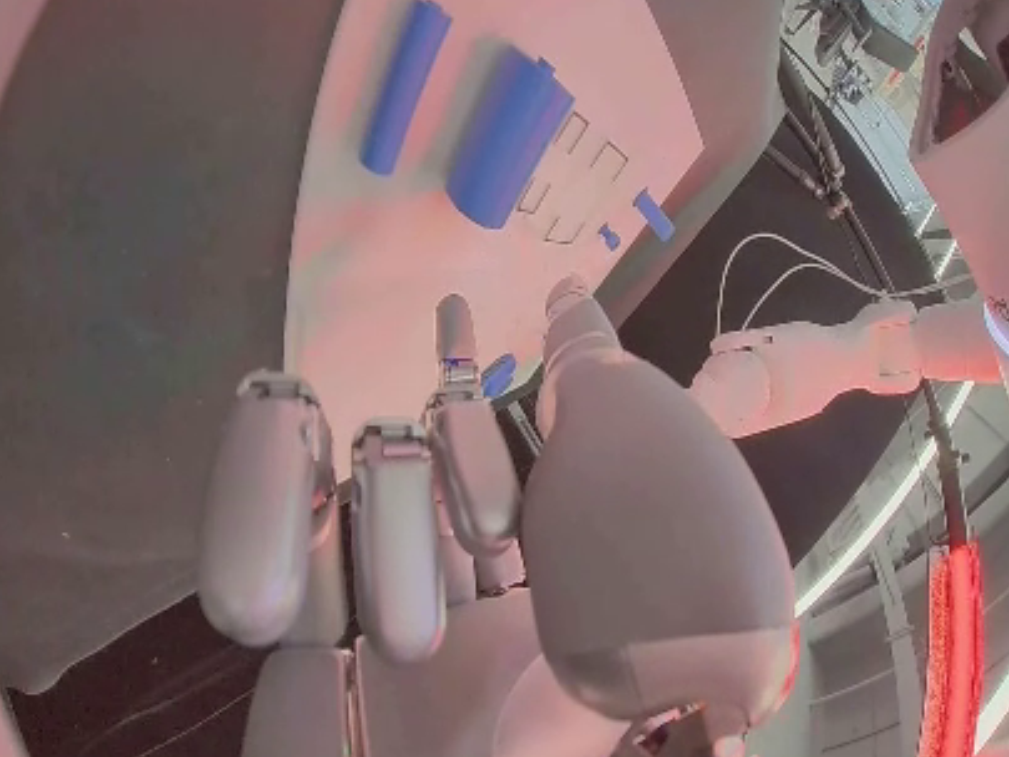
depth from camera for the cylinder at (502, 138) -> 12.2 cm.
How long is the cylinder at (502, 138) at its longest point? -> 6.2 cm.
